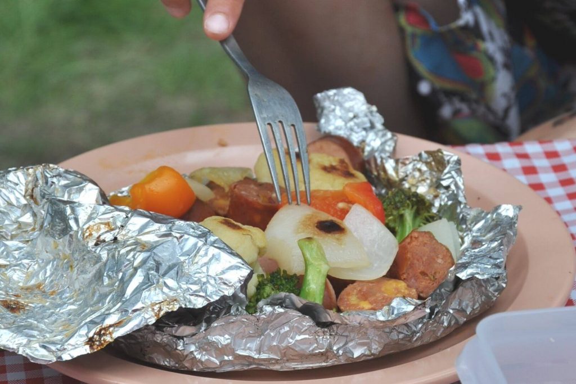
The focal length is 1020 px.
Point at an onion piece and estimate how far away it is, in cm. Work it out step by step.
Pixel: (314, 228)
Endpoints: (266, 229), (367, 256)
Size in the image = √((367 - 266)² + (256 - 229)²) = 105 px
Actual size ≈ 4.8 cm
Distance from the camera = focal length · actual size / size in the image = 1020 · 4.8 / 105 = 46.6 cm
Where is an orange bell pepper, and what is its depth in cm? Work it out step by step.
Pixel: (342, 199)
Endpoints: (282, 197), (381, 202)
Size in the image = √((381 - 282)² + (202 - 197)²) = 99 px
Actual size ≈ 5.0 cm
Distance from the camera = focal length · actual size / size in the image = 1020 · 5.0 / 99 = 51.5 cm
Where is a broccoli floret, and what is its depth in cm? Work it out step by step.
Pixel: (292, 280)
Endpoints: (246, 307), (326, 260)
Size in the image = √((326 - 246)² + (307 - 260)²) = 93 px
Actual size ≈ 4.1 cm
Distance from the camera = focal length · actual size / size in the image = 1020 · 4.1 / 93 = 45.0 cm
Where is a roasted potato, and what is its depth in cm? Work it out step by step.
Pixel: (318, 171)
Endpoints: (254, 169), (363, 175)
Size in the image = √((363 - 254)² + (175 - 169)²) = 109 px
Actual size ≈ 5.9 cm
Distance from the camera = focal length · actual size / size in the image = 1020 · 5.9 / 109 = 55.2 cm
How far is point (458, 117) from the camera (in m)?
0.734
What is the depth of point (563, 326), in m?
0.370
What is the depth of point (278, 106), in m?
0.502
